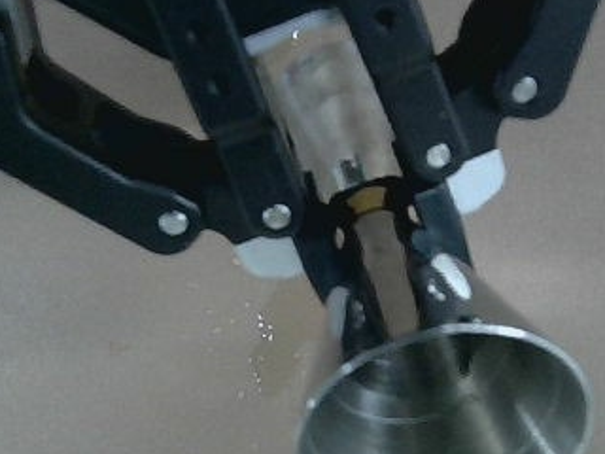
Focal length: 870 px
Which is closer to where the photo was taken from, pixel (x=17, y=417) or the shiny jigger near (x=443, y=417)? The shiny jigger near (x=443, y=417).
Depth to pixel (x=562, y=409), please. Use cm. 14.6 cm.
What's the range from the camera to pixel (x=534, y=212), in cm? 30.7 cm.
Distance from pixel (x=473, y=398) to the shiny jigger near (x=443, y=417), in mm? 7 mm.
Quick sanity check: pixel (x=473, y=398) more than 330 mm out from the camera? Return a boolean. False
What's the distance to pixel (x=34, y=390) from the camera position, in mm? 333 mm.
